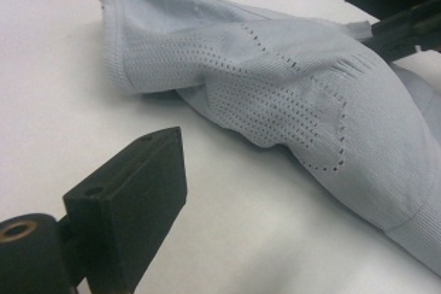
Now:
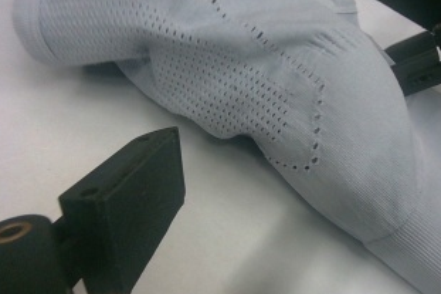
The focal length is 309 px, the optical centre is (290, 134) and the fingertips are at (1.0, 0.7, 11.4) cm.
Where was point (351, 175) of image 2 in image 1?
[371, 174]
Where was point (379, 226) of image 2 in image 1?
[396, 215]
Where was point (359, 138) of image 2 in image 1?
[376, 143]
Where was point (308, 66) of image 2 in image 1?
[333, 87]
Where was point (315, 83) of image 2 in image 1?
[339, 100]
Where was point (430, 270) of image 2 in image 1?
out of view
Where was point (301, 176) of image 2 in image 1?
[330, 176]
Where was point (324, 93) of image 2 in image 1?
[346, 108]
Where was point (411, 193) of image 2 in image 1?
[423, 188]
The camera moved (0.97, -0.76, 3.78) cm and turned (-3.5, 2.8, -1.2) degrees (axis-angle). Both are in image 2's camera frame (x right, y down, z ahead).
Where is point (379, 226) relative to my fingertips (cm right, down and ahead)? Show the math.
In image 1: (396, 215)
Lens distortion: small
With the camera's turn undone = (396, 215) rotated by (3.5, -2.8, 1.2) degrees = (377, 196)
Parallax in y = 196 − 226 = -30 px
Pixels from centre = 196 − 134 = 62 px
Depth = (focal length × move down − pixels from centre × move ahead) / parallax = (309 × (-0.76) − 62 × 3.78) / (-30) = (-234.84 − 234.36) / (-30) = -469.2 / (-30) = 15.6 cm
Right of the camera = (x − centre x) × depth / focal length = (379 − 290) × 15.6 / 309 = 4.5 cm
Down from the camera = (y − centre y) × depth / focal length = (226 − 134) × 15.6 / 309 = 4.6 cm
From the fingertips = (right, down, depth) − fingertips = (4.5, 4.6, 15.6) − (1.0, 0.7, 11.4) = (3.5, 3.9, 4.2) cm
Between the fingers? no
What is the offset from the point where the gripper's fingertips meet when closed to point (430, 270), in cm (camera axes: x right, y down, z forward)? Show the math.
In image 1: out of view, so can't triangulate
Depth ≈ 15.5 cm
Right of the camera = (x − centre x) × depth / focal length = (430 − 290) × 15.5 / 309 = 7.0 cm
Down from the camera = (y − centre y) × depth / focal length = (270 − 134) × 15.5 / 309 = 6.8 cm
From the fingertips = (right, down, depth) − fingertips = (7.0, 6.8, 15.5) − (1.0, 0.7, 11.4) = (6.0, 6.1, 4.1) cm
Between the fingers? no
